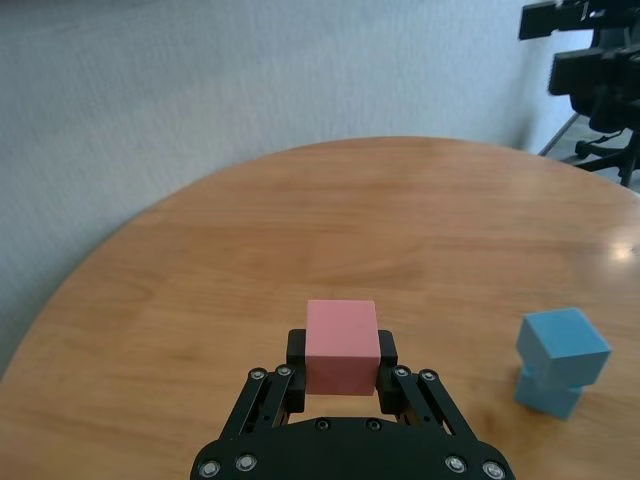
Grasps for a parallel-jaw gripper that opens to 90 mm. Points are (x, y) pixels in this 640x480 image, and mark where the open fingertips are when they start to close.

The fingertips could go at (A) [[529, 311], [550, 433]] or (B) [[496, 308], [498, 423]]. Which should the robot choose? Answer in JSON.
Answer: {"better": "A", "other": "slips"}

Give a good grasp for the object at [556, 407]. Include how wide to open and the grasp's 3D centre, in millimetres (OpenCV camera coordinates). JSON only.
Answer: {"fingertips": [[497, 372], [611, 366]], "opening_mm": 62, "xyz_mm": [136, 72, 222]}

